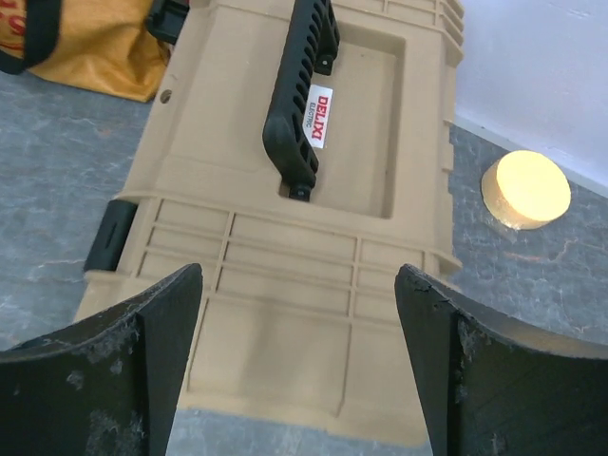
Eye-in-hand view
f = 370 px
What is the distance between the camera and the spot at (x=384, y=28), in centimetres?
31.2 centimetres.
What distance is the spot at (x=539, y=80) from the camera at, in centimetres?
49.3 centimetres.
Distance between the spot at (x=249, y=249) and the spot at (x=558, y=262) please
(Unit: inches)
18.9 inches.
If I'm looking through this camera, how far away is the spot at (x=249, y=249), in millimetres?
233 millimetres.
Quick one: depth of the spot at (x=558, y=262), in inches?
20.2 inches.
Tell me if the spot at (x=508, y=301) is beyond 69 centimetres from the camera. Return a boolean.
False
